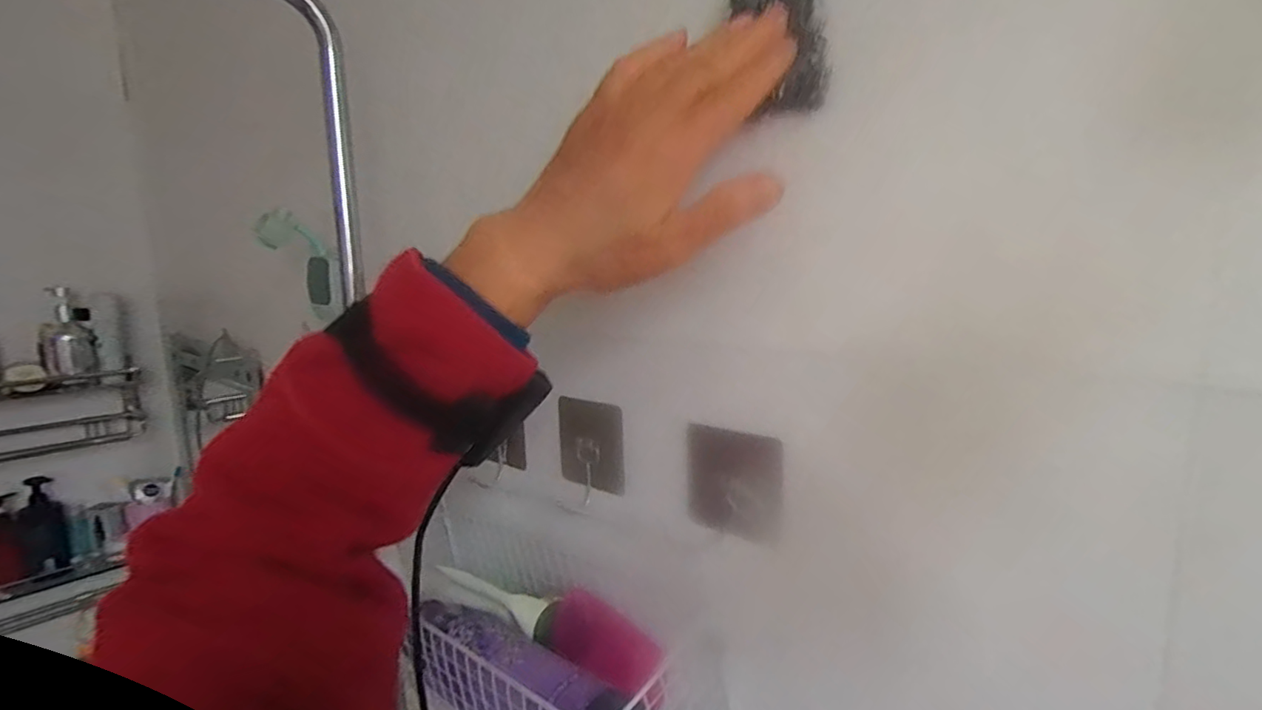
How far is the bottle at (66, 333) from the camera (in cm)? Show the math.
Endpoints: (63, 286), (69, 377)
Actual span ≈ 18.5 cm
Apparent span = sqrt((69 - 63)^2 + (377 - 286)^2) = 91 px
Focal length ≈ 590 px
Distance = focal length * actual span / apparent span = 590 * 18.5 / 91 = 119.9 cm
